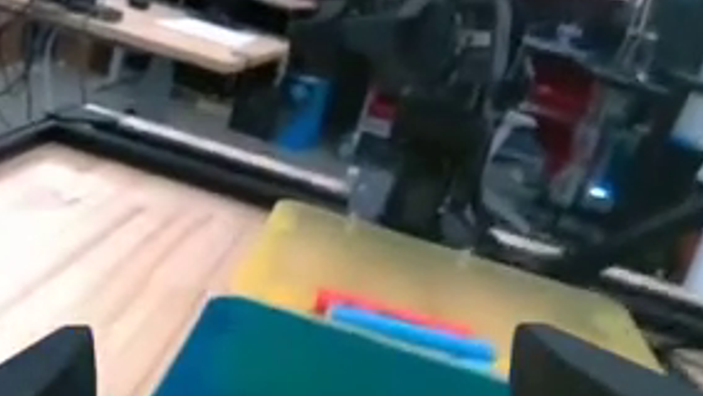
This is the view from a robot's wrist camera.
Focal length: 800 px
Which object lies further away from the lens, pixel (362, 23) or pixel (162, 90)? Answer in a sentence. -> When pixel (362, 23) and pixel (162, 90) are compared by camera distance, the farther is pixel (162, 90).
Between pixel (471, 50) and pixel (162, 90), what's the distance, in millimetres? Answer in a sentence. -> Pixel (471, 50) and pixel (162, 90) are 2120mm apart.
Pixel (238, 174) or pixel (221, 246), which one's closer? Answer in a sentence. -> Checking pixel (221, 246) against pixel (238, 174), the one with less depth is pixel (221, 246).
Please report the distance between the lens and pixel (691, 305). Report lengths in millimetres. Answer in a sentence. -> The distance from the camera to pixel (691, 305) comes out to 821mm.
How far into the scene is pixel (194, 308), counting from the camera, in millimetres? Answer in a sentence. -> From the lens, pixel (194, 308) is about 513mm away.
